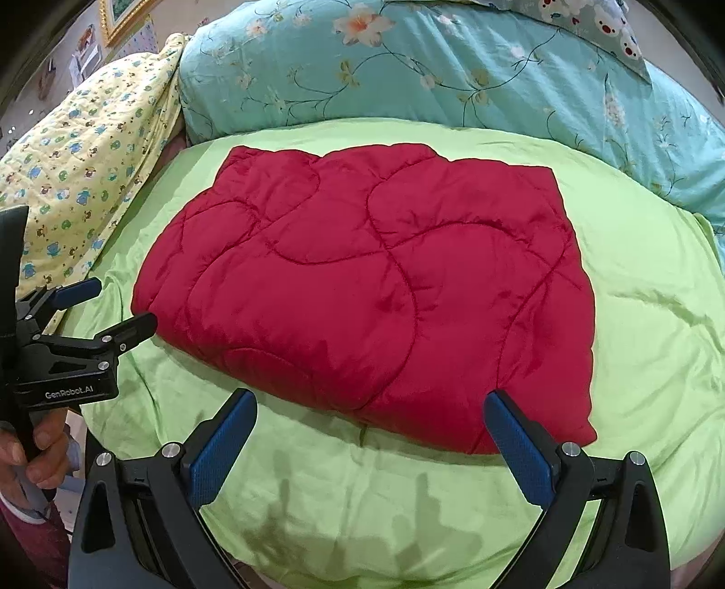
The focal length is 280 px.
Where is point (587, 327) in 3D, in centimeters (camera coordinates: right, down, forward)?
(17.0, 1.4, 16.5)

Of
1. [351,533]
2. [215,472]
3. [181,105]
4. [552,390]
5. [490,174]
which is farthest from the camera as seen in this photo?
[181,105]

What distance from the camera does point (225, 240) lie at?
0.248 meters

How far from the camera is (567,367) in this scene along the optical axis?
0.156m

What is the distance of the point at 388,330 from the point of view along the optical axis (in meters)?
0.185

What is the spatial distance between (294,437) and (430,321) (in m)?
0.161

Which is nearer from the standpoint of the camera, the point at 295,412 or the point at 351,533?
the point at 351,533

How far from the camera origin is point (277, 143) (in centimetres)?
51.3

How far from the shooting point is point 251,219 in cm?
25.9

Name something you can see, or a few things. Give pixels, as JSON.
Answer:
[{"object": "blue flower pillow", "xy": [453, 68]}]

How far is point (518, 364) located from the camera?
0.169m

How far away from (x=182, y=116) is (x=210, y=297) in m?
0.770

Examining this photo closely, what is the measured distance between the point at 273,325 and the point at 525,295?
18.9cm

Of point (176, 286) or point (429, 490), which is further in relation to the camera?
point (176, 286)

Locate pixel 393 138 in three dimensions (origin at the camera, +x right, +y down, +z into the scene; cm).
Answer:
(4.9, -32.6, 45.7)

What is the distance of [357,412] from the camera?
0.620 feet

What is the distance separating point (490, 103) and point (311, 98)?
1.230 ft

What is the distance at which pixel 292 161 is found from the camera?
1.020 feet
